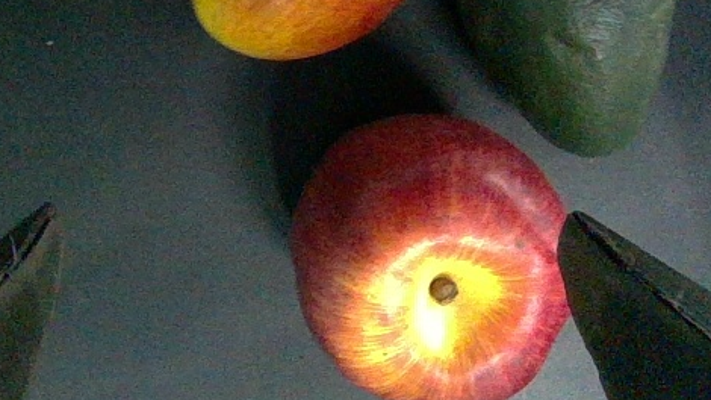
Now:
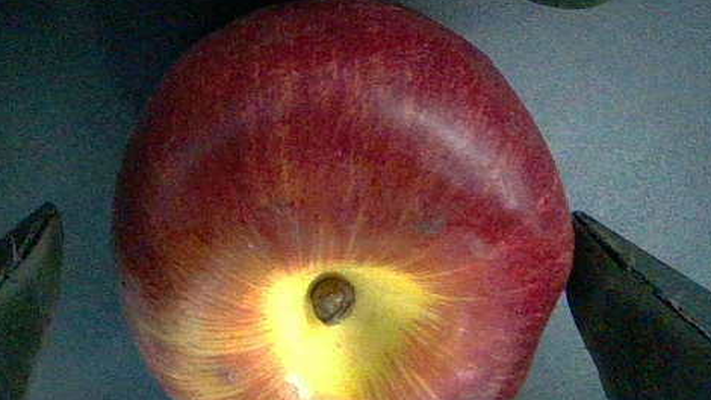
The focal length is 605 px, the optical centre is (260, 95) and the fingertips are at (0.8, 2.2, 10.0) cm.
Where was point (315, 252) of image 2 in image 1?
[458, 248]
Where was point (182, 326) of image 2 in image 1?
[369, 281]
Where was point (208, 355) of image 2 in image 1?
[378, 303]
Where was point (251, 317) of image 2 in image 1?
[409, 283]
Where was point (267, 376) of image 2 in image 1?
[404, 326]
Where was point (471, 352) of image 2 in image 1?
[523, 332]
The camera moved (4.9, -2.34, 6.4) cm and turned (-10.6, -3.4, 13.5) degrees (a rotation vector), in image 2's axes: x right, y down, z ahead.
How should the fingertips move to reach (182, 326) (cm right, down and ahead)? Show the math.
Match in image 1: (369, 281)
Lens distortion: small
With the camera's turn undone = (369, 281) rotated by (10.6, 3.4, -13.5) degrees = (429, 133)
Disparity in x = 429 − 182 = 247 px
Pixels from centre = 429 − 260 = 169 px
Depth = (focal length × move right − pixels from centre × move ahead) / disparity = (605 × 4.9 − 169 × 6.4) / 247 = (2964.5 − 1081.6) / 247 = 1882.9 / 247 = 7.6 cm
Right of the camera = (x − centre x) × depth / focal length = (182 − 260) × 7.6 / 605 = -1.0 cm
Down from the camera = (y − centre y) × depth / focal length = (326 − 95) × 7.6 / 605 = 2.9 cm
Offset = (right, down, depth) − fingertips = (-1.0, 2.9, 7.6) − (0.8, 2.2, 10.0) = (-1.8, 0.7, -2.4) cm
Is that point where the fingertips would close? yes
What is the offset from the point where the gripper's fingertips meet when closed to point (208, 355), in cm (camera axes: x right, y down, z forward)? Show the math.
Match in image 1: (378, 303)
Lens distortion: small
With the camera's turn undone = (378, 303) rotated by (10.6, 3.4, -13.5) degrees = (441, 151)
Disparity in x = 441 − 208 = 233 px
Pixels from centre = 441 − 260 = 181 px
Depth = (focal length × move right − pixels from centre × move ahead) / disparity = (605 × 4.9 − 181 × 6.4) / 233 = (2964.5 − 1158.4) / 233 = 1806.1 / 233 = 7.8 cm
Right of the camera = (x − centre x) × depth / focal length = (208 − 260) × 7.8 / 605 = -0.7 cm
Down from the camera = (y − centre y) × depth / focal length = (355 − 95) × 7.8 / 605 = 3.4 cm
Offset = (right, down, depth) − fingertips = (-0.7, 3.4, 7.8) − (0.8, 2.2, 10.0) = (-1.5, 1.2, -2.2) cm
Is that point where the fingertips would close? maybe
